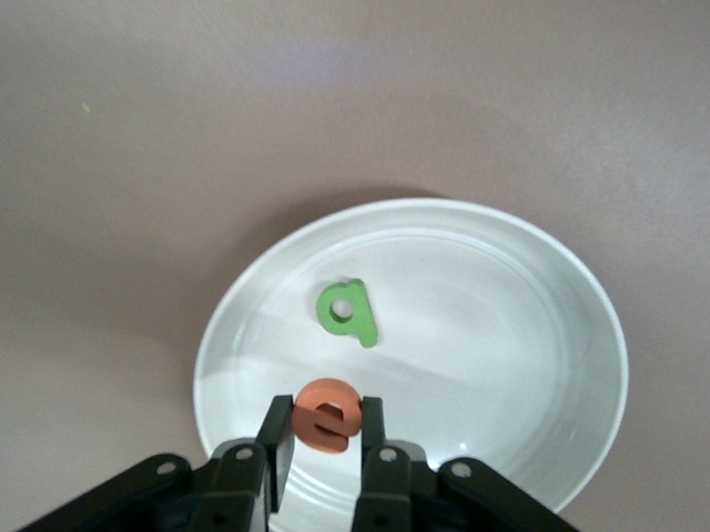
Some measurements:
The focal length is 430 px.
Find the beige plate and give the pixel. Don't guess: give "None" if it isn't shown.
(521, 333)
